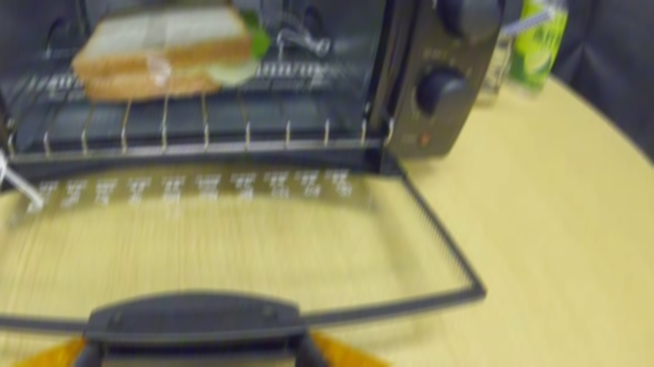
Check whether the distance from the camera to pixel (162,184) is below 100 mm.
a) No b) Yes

a

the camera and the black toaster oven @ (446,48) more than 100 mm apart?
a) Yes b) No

a

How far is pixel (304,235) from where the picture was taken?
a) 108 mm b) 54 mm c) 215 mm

c

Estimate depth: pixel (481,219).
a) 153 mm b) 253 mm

b

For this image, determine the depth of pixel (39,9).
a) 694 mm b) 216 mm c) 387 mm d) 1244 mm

b

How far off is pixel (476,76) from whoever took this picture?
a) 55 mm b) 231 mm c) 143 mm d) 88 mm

b

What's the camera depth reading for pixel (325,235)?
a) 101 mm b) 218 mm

b

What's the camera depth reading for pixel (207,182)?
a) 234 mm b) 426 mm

a

